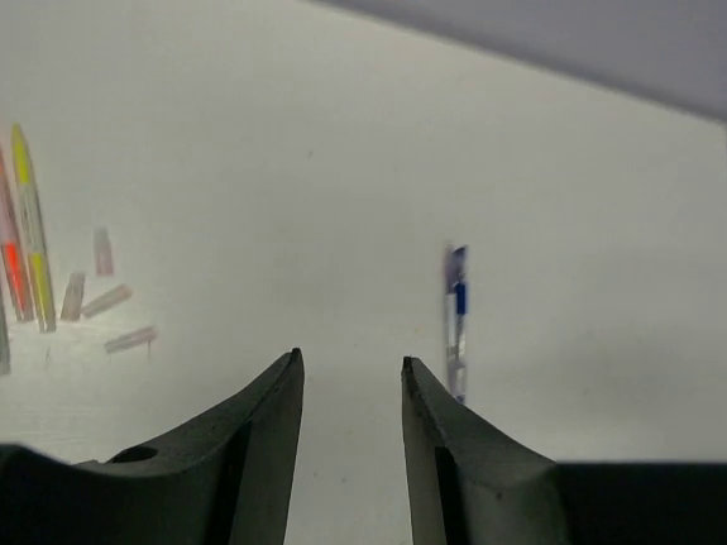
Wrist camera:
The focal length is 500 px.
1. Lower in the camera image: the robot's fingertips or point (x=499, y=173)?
The robot's fingertips
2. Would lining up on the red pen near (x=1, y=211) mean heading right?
No
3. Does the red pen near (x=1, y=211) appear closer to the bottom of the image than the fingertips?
No
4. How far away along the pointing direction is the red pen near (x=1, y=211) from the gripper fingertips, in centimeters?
Approximately 17.8cm
